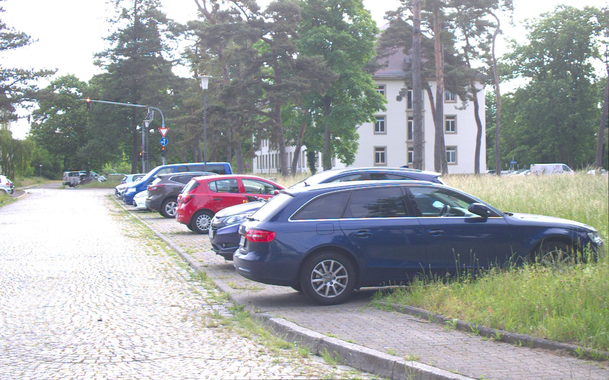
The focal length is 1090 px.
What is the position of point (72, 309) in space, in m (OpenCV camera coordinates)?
(-2.71, 1.44, 12.81)

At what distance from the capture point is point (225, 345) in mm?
10153

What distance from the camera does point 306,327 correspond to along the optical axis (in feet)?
36.1

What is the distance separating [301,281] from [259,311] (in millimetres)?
1103

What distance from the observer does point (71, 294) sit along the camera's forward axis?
14227mm

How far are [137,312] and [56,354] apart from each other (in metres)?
3.29

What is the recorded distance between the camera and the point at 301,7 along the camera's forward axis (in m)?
69.8

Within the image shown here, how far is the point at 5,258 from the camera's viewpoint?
19.9 m

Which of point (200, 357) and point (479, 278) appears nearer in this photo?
point (200, 357)

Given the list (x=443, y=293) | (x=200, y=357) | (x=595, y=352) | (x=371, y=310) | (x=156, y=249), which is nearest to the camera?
(x=595, y=352)

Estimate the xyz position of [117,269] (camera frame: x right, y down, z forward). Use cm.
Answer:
(-299, 134, 1759)

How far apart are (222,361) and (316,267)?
137 inches

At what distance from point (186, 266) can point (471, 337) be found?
968cm

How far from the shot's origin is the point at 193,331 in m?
11.1

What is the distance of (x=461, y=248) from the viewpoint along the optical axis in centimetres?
1286

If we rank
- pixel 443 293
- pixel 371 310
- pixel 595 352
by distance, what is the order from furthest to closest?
pixel 371 310 → pixel 443 293 → pixel 595 352

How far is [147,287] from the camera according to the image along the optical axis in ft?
49.8

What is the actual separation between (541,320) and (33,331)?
195 inches

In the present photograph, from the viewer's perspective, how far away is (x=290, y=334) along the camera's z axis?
35.0ft

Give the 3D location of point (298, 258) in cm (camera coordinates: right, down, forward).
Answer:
(-5, 84, 1267)

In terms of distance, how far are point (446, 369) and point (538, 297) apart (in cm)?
233

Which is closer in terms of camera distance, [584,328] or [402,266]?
[584,328]

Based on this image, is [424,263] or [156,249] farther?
[156,249]
